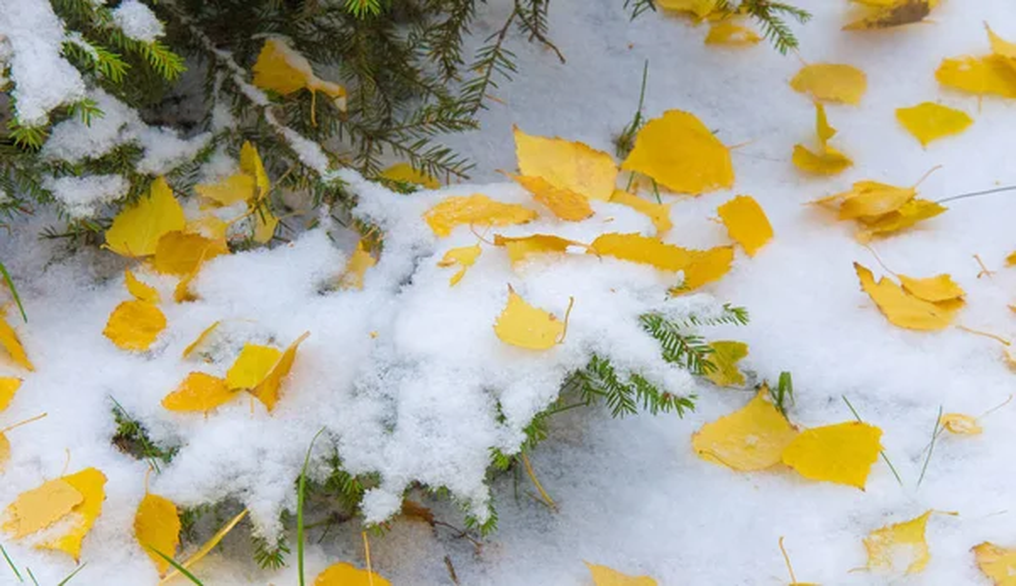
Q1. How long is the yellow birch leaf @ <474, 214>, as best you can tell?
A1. 4.6 centimeters

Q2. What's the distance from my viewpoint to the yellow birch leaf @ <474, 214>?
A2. 58.4 centimeters

